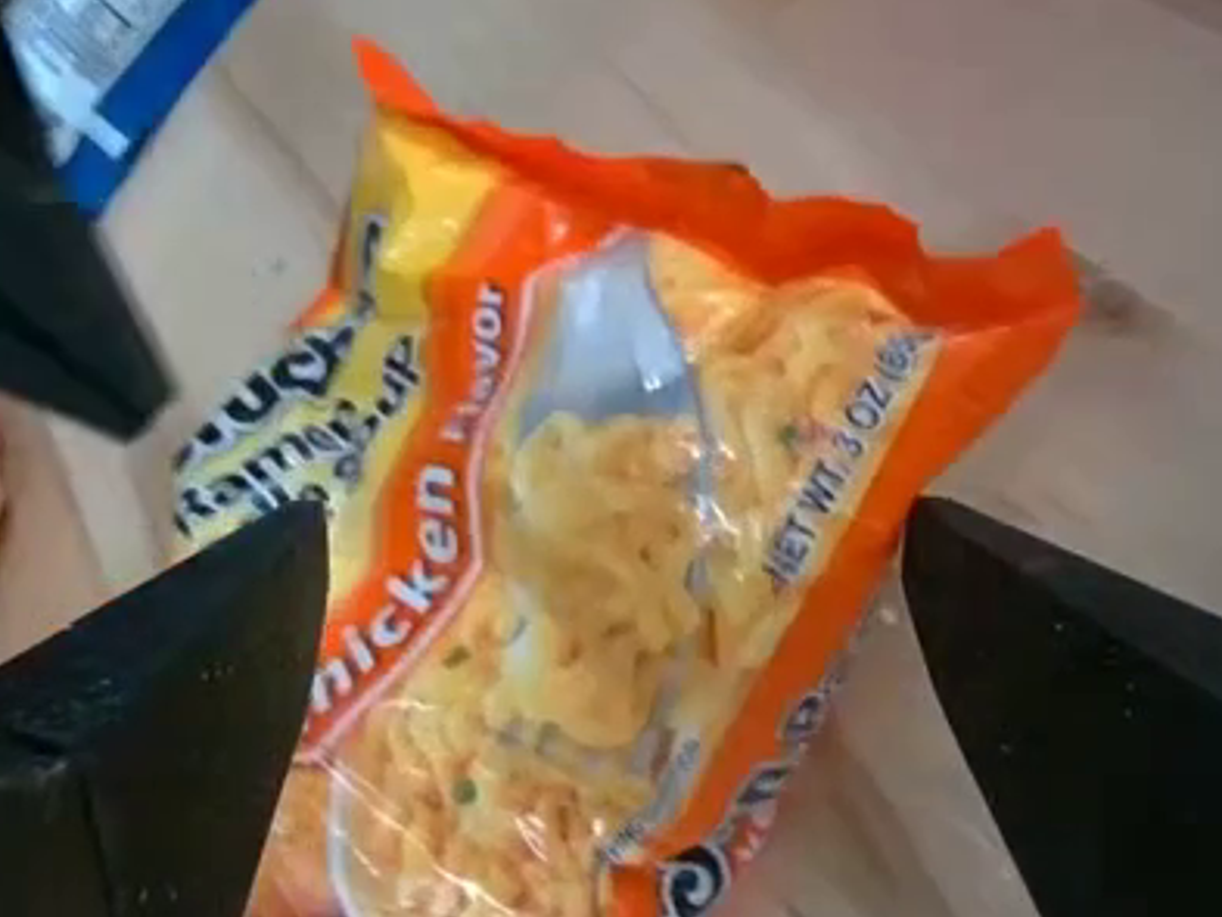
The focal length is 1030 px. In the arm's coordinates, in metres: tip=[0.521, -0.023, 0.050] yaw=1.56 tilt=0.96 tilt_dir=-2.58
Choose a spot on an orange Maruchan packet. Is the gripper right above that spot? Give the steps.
Orange Maruchan packet: at (623, 393)
Going straight down, the gripper lands at: (691, 579)
Error right in the image: about -0.005 m
Error up in the image: about 0.023 m
Image right, in the arm's axes = (cos(yaw), sin(yaw)) = (cos(1.56), sin(1.56)) = (0.011, 1.000)
Image up, in the arm's axes = (-sin(yaw), cos(yaw)) = (-1.000, 0.011)
Move = error right * image right + error up * image up = -0.005 * (0.011, 1.000) + 0.023 * (-1.000, 0.011) = (-0.023, -0.005) m
New position = tip + move = (0.521, -0.023) + (-0.023, -0.005) = (0.498, -0.028) m
Distance to move = sqrt((-0.023)^2 + (-0.005)^2) = 0.024 m
Lined up (within 0.02 m)? 0.024 >= 0.02, so no
